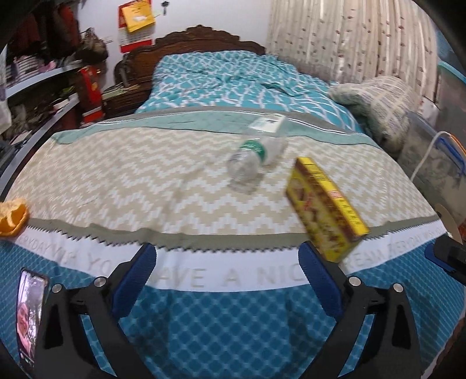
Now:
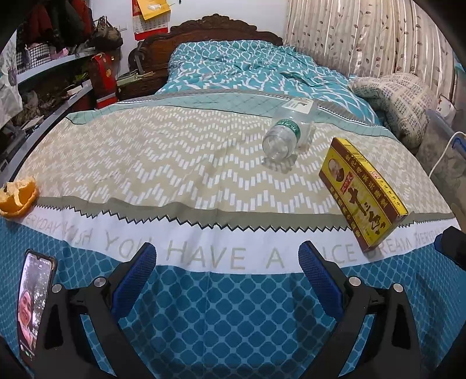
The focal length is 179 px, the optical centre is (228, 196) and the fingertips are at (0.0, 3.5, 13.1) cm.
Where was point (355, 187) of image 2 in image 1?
[315, 207]
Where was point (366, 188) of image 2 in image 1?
[325, 208]
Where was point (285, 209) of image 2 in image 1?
[245, 231]
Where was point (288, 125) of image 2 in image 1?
[253, 147]
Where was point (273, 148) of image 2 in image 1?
[237, 171]
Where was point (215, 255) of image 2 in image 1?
[179, 275]
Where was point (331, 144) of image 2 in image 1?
[295, 163]
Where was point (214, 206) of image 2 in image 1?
[179, 230]
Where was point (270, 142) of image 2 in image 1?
[234, 165]
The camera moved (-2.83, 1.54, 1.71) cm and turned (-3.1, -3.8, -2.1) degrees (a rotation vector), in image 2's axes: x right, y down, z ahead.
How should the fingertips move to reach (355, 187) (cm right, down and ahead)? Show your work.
Same point in image 1: (315, 207)
Lens distortion: too large to triangulate
Depth ≈ 15.4 cm
Right of the camera ≈ 13.3 cm
Down from the camera ≈ -0.9 cm
Offset = (right, down, depth) - fingertips = (13.3, -0.9, 15.4) - (0.0, 3.5, 13.1) = (13.3, -4.4, 2.3) cm
Would closing now pinch that exact spot? no
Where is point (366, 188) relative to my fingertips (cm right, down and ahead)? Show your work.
Same point in image 1: (325, 208)
Lens distortion: too large to triangulate
Depth ≈ 13.8 cm
Right of the camera ≈ 13.6 cm
Down from the camera ≈ -0.7 cm
Offset = (right, down, depth) - fingertips = (13.6, -0.7, 13.8) - (0.0, 3.5, 13.1) = (13.6, -4.2, 0.7) cm
Would closing now pinch that exact spot? no
